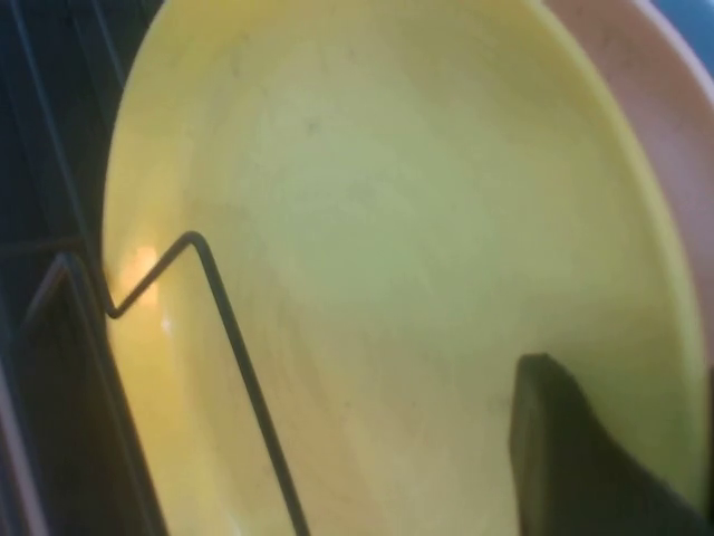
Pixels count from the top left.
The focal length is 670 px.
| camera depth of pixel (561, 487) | 7.3 cm |
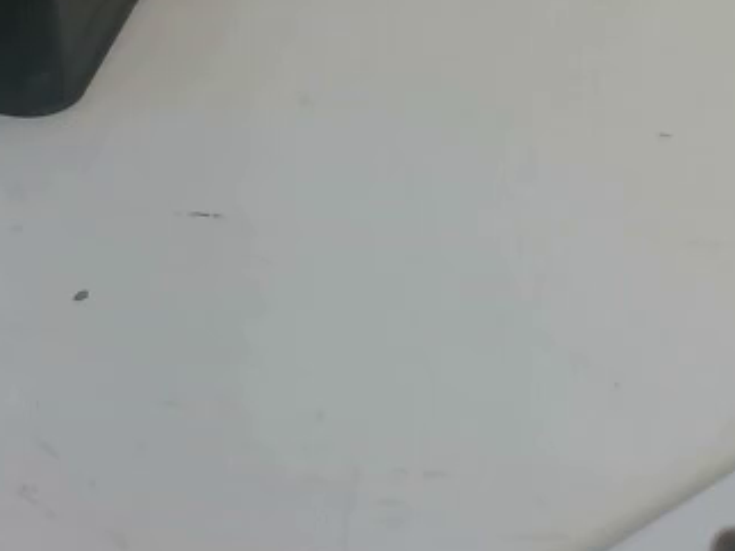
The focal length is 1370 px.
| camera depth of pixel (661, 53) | 45.5 cm |
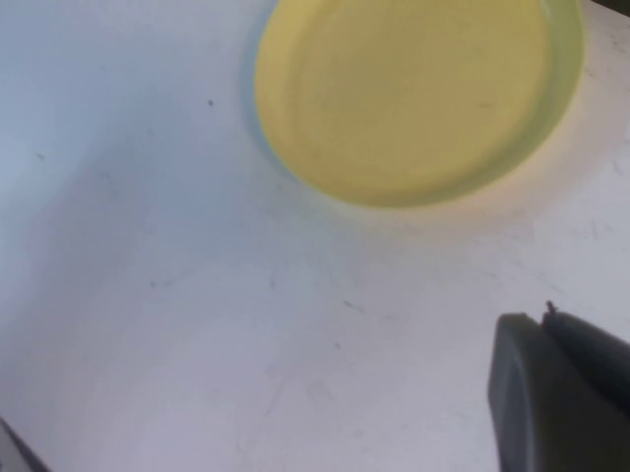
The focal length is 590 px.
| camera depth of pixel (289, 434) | 33.0 cm |
